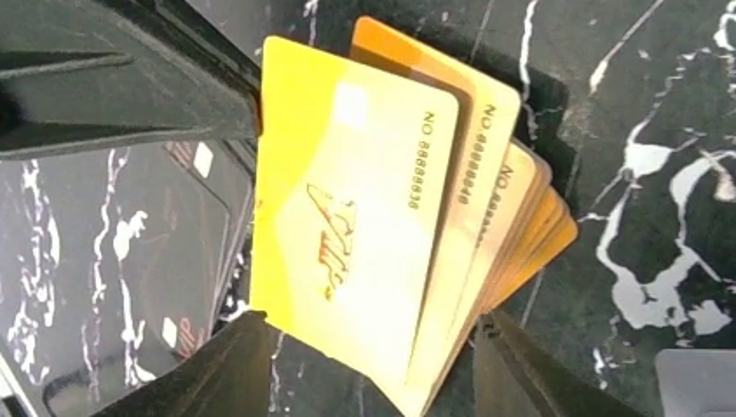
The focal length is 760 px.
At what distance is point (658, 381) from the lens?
0.158m

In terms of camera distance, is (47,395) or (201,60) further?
(47,395)

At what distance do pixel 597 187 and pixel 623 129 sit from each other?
0.54 inches

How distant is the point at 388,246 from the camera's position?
192 millimetres

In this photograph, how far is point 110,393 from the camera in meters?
0.394

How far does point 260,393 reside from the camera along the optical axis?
0.136 metres

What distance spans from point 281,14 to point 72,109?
2.65 inches

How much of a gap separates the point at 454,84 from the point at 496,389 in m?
0.076

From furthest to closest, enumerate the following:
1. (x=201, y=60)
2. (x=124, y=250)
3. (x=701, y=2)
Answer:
(x=124, y=250), (x=201, y=60), (x=701, y=2)

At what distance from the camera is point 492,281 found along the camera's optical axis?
0.179 metres

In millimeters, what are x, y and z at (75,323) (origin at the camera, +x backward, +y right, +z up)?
(-413, -159, -63)

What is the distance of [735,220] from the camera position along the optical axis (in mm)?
140

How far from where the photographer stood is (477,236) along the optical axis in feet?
0.577

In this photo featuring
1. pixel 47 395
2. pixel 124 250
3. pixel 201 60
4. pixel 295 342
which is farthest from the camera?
pixel 47 395

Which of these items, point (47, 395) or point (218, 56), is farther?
point (47, 395)

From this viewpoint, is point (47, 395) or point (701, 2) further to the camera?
point (47, 395)

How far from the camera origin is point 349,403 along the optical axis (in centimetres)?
24.0

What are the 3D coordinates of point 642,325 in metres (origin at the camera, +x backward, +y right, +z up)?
(-0.158, 0.058, -0.025)

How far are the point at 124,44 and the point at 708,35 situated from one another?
13.1cm

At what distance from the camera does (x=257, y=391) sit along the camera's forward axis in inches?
5.23

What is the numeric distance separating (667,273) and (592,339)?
25mm

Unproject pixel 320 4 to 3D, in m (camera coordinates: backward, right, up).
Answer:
(-0.217, -0.013, 0.058)

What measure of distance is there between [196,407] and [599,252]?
0.330 ft
